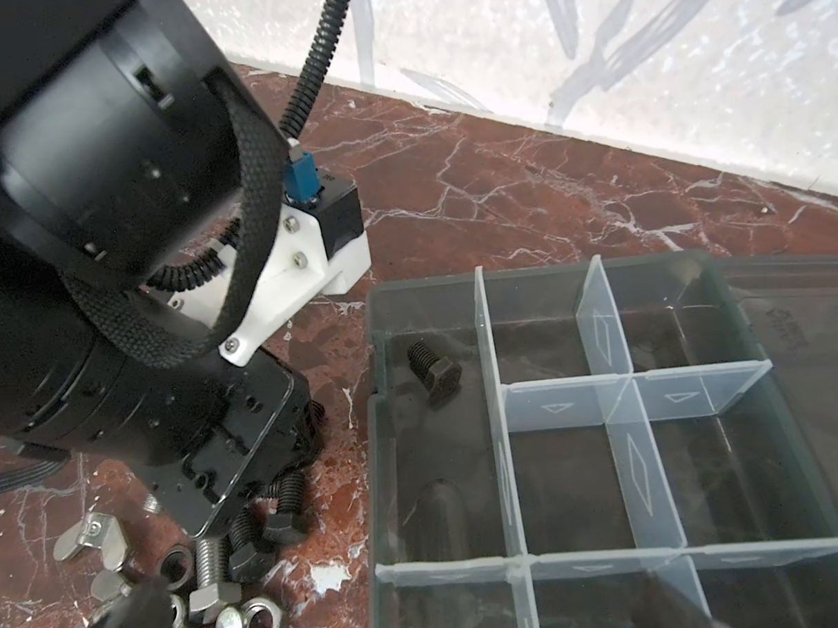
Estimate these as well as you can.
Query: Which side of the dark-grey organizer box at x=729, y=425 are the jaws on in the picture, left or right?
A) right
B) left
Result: B
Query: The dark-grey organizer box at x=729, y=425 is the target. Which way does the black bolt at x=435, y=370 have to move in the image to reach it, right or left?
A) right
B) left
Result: A
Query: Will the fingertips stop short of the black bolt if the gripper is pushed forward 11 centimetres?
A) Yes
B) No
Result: A
